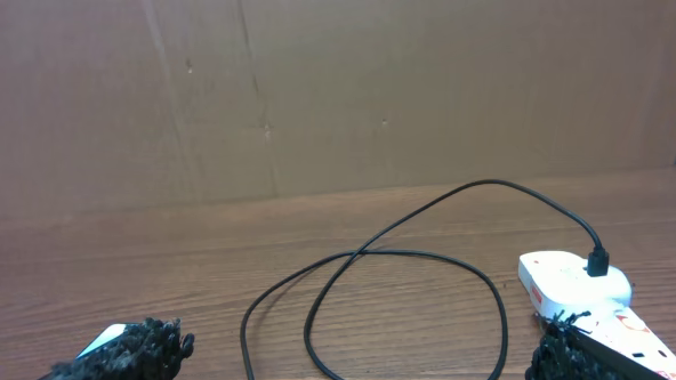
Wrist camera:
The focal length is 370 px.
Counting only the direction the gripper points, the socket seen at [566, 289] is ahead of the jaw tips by 16.8 cm.
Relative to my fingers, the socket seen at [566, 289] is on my right.
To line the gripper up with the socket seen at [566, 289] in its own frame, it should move 16.2 cm to the right and 11.3 cm down.
